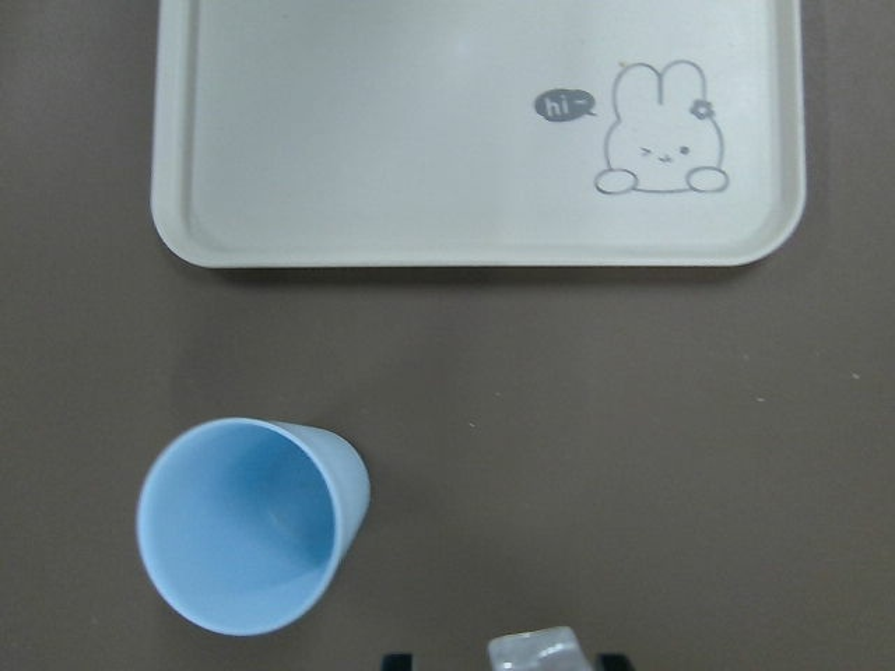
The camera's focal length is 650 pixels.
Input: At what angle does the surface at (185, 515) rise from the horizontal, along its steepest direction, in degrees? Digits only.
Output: 79
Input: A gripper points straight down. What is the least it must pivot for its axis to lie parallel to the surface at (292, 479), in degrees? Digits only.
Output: 85
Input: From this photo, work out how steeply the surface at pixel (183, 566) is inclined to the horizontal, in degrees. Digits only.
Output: 82
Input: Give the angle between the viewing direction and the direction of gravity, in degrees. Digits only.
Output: 8
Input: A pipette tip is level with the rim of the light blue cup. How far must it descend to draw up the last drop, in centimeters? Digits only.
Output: 7.6
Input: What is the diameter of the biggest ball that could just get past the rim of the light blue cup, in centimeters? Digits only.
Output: 7.3
